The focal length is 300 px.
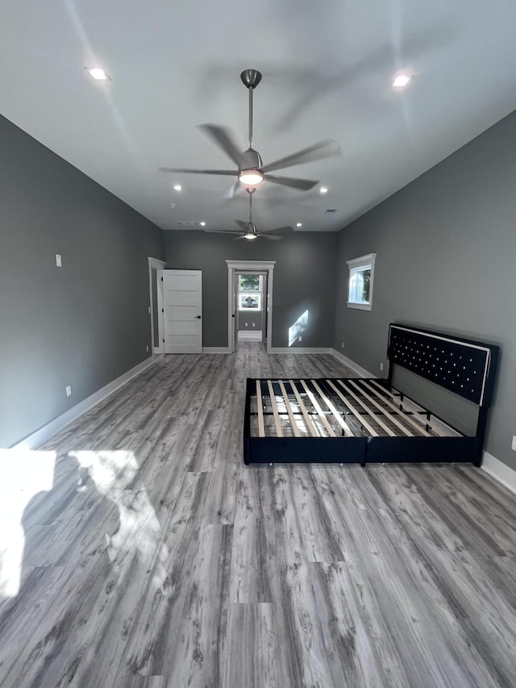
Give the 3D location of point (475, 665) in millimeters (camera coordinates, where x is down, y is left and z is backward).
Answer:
(1285, -868, -1216)

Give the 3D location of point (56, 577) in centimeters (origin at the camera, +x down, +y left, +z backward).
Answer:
(119, 103, -155)

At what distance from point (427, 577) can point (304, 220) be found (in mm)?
5700

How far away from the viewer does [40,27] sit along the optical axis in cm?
167

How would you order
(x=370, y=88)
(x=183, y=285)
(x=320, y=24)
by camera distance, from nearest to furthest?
(x=320, y=24), (x=370, y=88), (x=183, y=285)

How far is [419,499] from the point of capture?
219cm

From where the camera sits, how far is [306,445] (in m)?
2.52

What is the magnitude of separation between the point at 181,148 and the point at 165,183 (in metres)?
1.06

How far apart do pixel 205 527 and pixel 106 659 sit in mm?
744

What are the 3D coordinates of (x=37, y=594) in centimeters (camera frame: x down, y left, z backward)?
(121, 106, -147)

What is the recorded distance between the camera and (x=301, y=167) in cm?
336

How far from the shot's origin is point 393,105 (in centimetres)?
228

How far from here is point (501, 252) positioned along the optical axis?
2461 mm

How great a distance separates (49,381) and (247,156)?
9.28ft

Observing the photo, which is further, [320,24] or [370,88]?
[370,88]

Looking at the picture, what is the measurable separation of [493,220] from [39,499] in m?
4.11

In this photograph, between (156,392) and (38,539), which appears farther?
(156,392)

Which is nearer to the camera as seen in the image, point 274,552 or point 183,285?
point 274,552

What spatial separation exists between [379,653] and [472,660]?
37 centimetres

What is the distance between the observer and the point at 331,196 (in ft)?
14.5

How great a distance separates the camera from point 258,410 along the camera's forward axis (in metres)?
3.17

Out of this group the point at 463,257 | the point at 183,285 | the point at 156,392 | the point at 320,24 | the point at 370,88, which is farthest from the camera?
the point at 183,285

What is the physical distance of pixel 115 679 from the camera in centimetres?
115
